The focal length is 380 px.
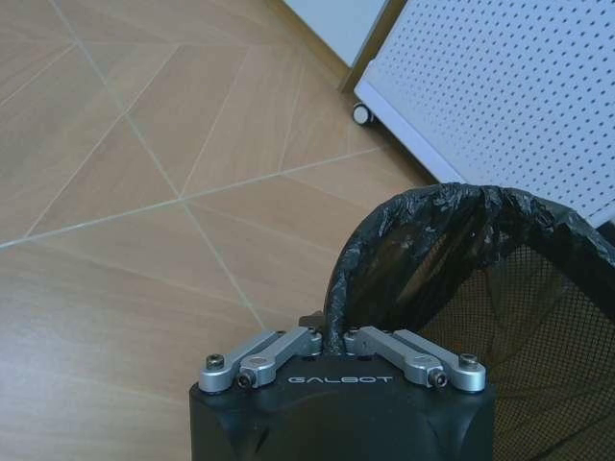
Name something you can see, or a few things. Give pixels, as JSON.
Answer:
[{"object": "trash bin", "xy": [461, 279]}]

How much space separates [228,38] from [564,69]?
0.736 metres

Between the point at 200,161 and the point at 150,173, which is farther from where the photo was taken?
the point at 200,161

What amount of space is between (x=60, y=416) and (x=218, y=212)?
0.333m

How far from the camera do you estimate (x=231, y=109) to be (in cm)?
77.4

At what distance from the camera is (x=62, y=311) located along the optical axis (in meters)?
0.429

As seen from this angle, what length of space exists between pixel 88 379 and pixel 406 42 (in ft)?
2.658

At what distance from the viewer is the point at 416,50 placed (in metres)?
0.777

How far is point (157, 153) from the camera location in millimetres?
625

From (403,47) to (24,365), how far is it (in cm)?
83.4

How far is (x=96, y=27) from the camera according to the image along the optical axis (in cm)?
75.9

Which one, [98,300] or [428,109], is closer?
[98,300]

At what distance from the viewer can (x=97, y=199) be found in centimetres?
53.0

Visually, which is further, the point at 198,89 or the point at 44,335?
the point at 198,89

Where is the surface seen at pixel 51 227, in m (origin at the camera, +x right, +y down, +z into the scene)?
(-0.329, -0.010, 0.481)

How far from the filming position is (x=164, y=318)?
47.0 cm

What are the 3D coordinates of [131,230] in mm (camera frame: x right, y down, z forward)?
(-245, -6, 522)

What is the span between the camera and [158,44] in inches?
31.80
